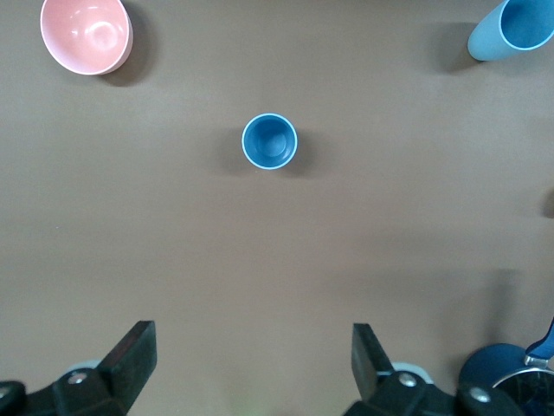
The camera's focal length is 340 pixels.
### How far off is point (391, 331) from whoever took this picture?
0.639 m, roughly.

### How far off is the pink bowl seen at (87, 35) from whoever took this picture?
0.542 m, roughly.

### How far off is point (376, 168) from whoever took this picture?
0.583 m, roughly.

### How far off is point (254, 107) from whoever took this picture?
0.569 m, roughly.

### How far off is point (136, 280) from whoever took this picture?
0.633 m, roughly.

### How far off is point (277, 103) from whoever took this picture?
0.567 m, roughly.

